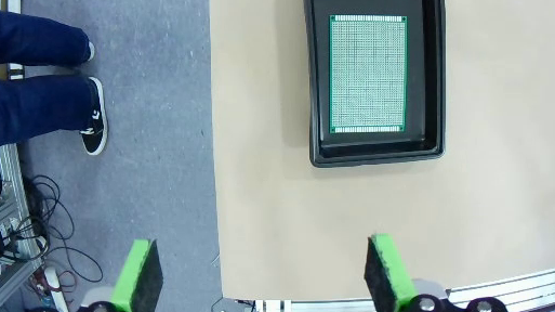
Roughly how long would you say the pale green perforated board is? Answer in centimeters. Return JSON.
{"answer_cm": 11.9}
What depth does the camera see the pale green perforated board at? Answer in centimeters. Return JSON.
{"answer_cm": 37.6}
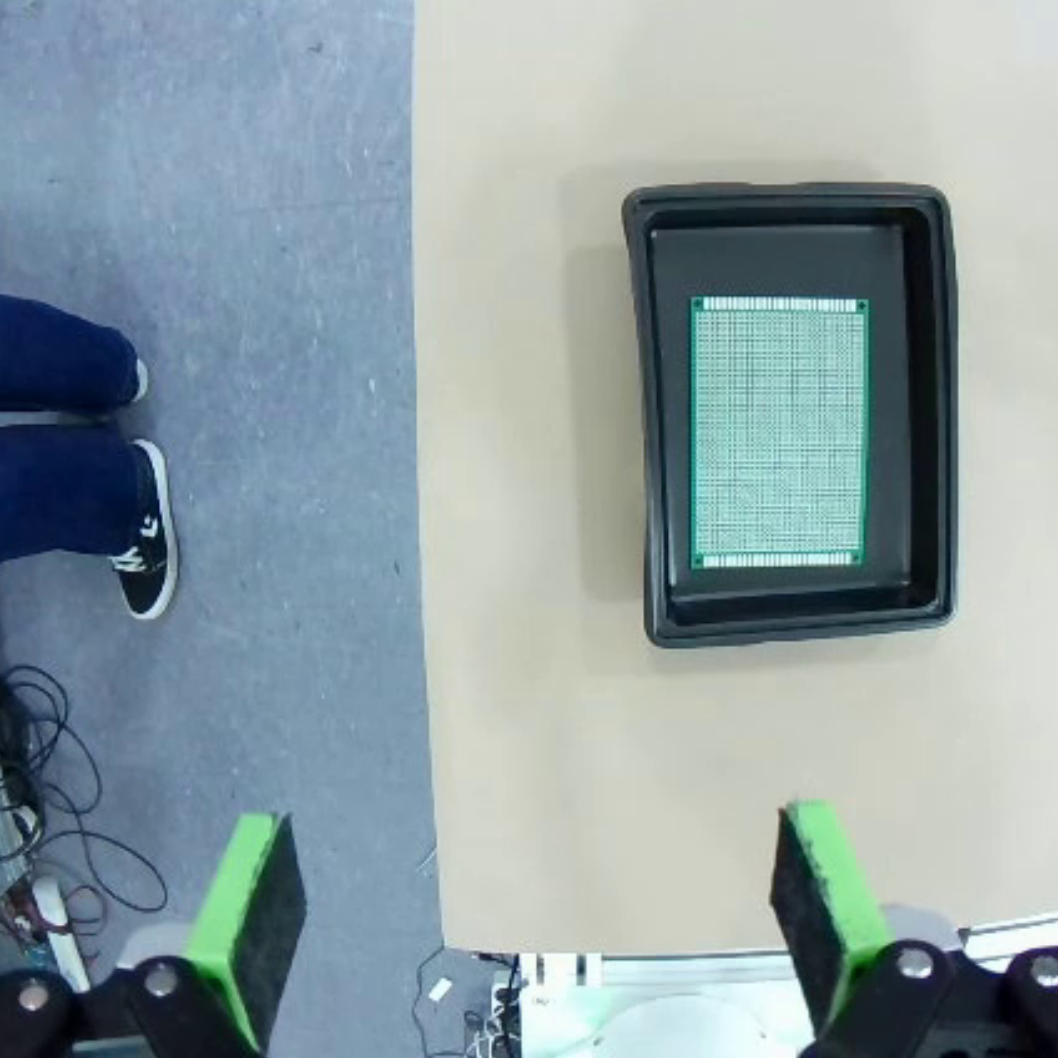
Roughly how long would you say the thin green rectangular board at x=777, y=363 is? Answer in centimeters. Return JSON.
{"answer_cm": 11.9}
What depth does the camera see the shallow black plastic tray at? Answer in centimeters. Return JSON.
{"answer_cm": 36.4}
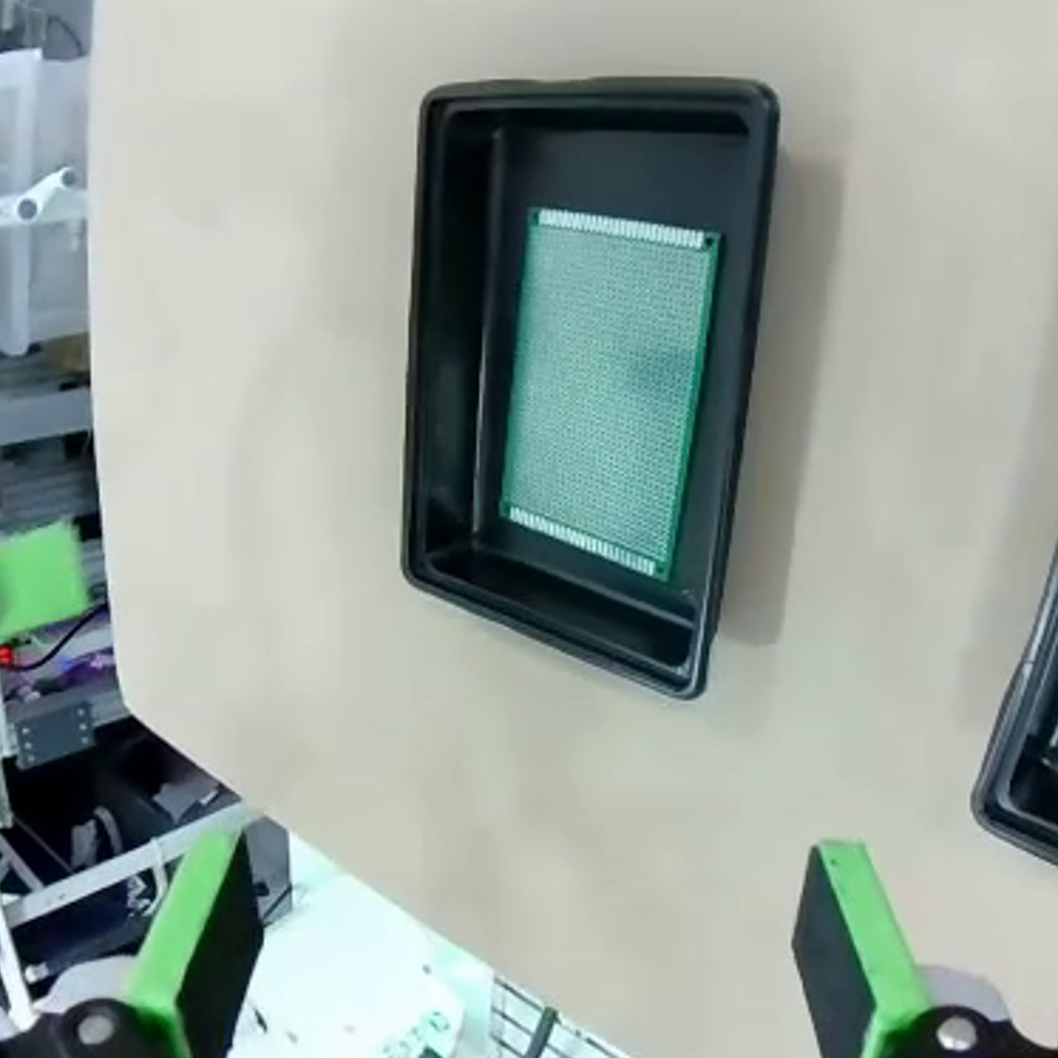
Roughly how long would you say the black tray at x=679, y=154 is? Answer in centimeters. Return JSON.
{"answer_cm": 19.0}
What depth does the camera see the black tray at x=679, y=154 at? Answer in centimeters. Return JSON.
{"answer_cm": 30.6}
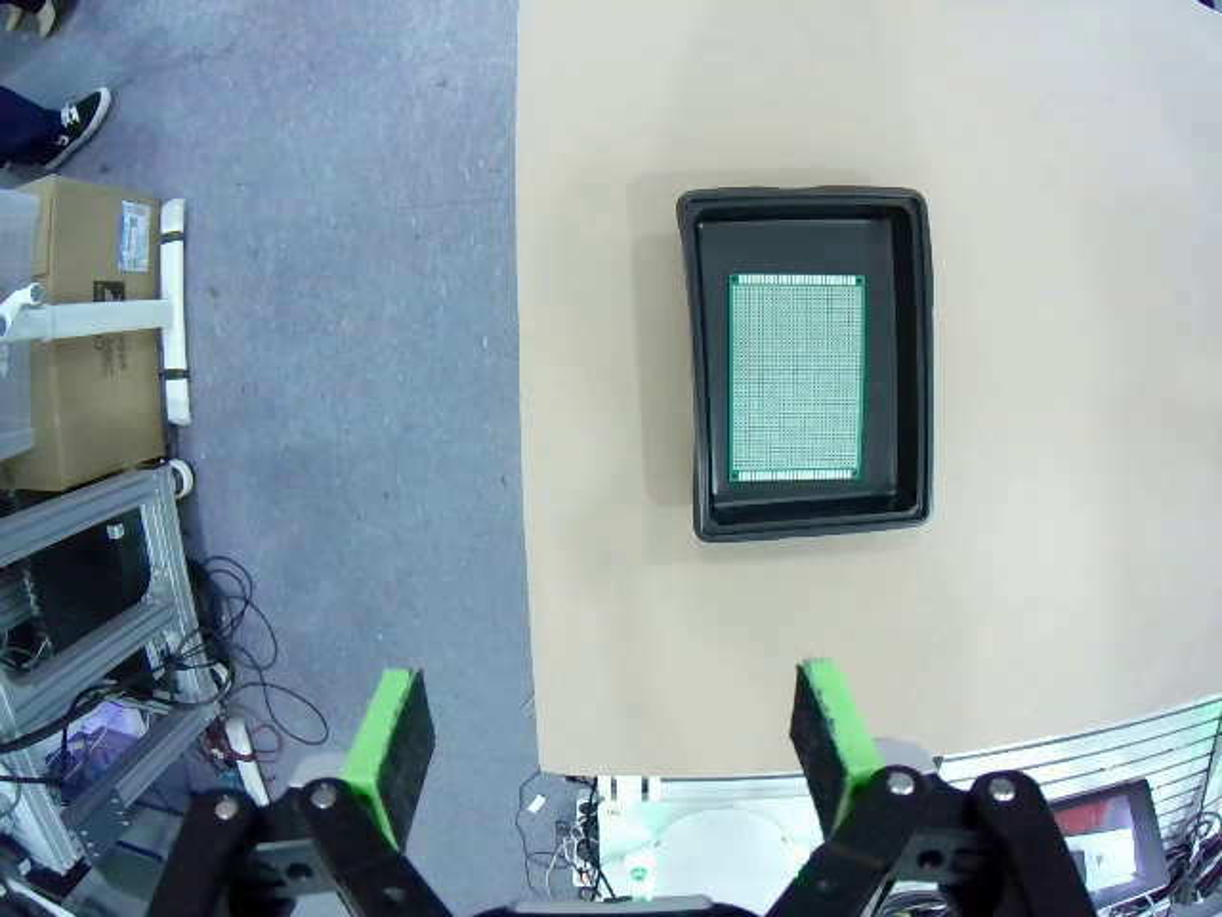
Roughly how long would you say the green perforated board is? Answer in centimeters. Return JSON.
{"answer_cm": 11.9}
What depth does the camera see the green perforated board at? Answer in centimeters. Return JSON.
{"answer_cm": 37.7}
